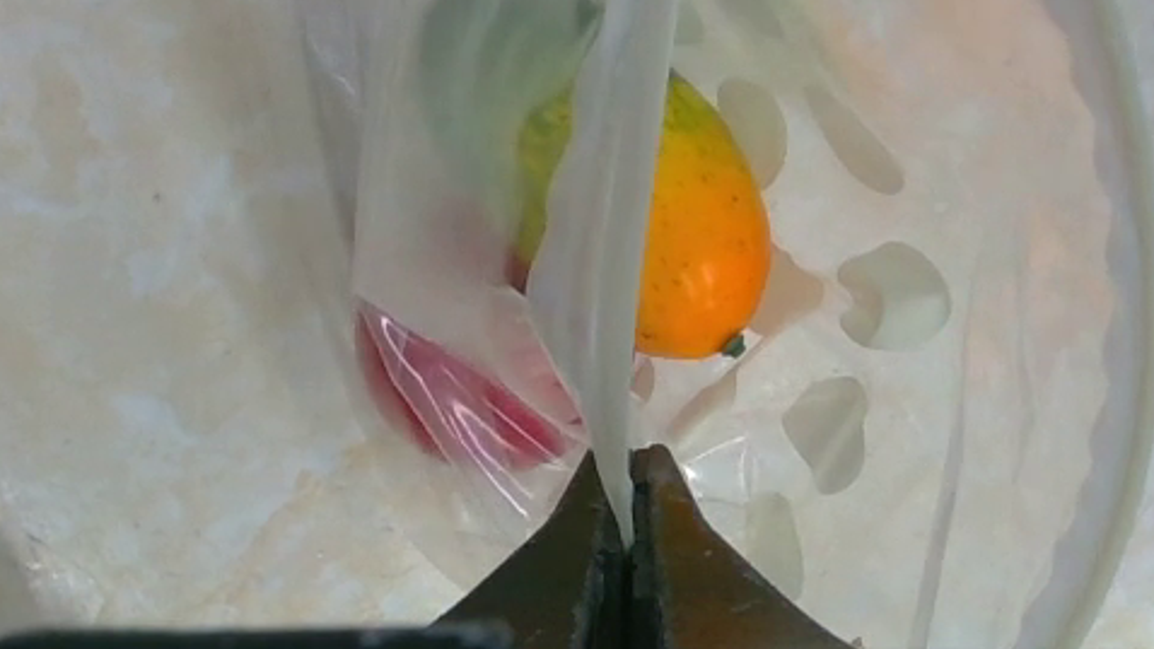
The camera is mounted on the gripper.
### How much jaw opening does the red fruit at pixel (462, 418) require? Use inches.
1.2 inches

### Along whichever side is longest, how long is the red fruit at pixel (462, 418)? Use inches.
2.8 inches

